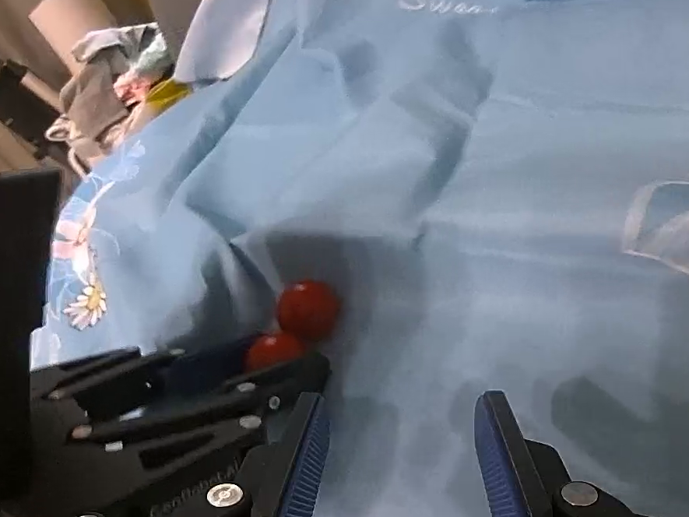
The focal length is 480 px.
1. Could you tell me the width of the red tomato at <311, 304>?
Close to 0.028 meters.
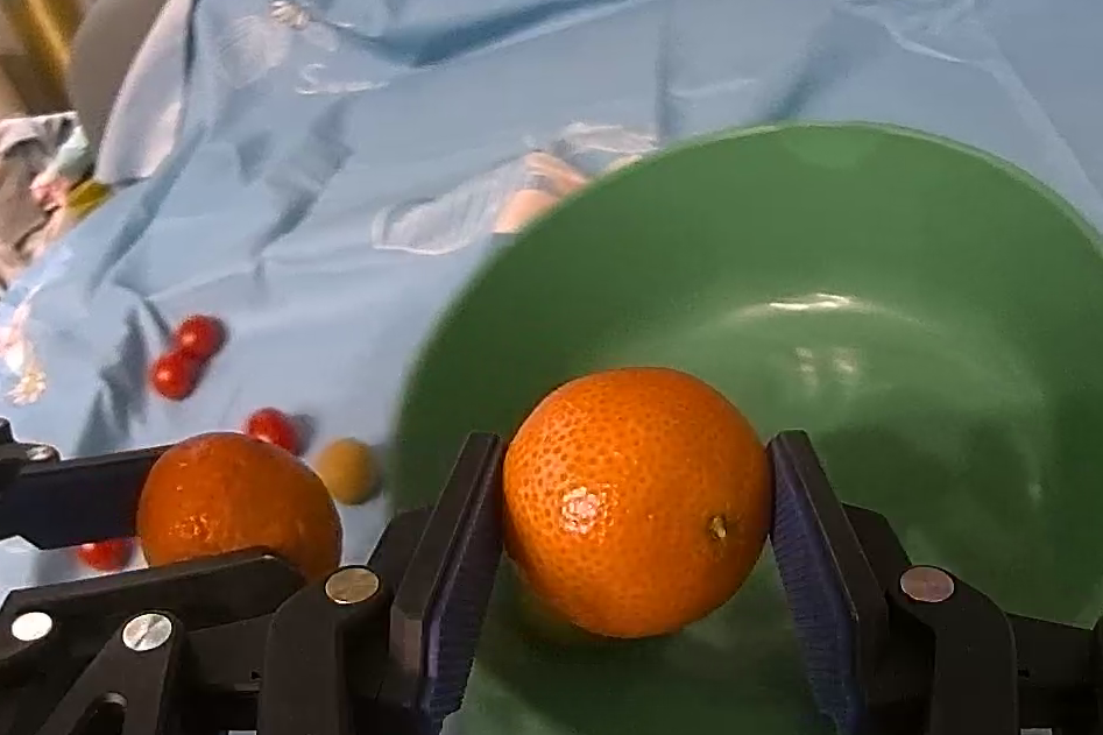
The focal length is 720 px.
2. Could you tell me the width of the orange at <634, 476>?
Close to 0.040 meters.
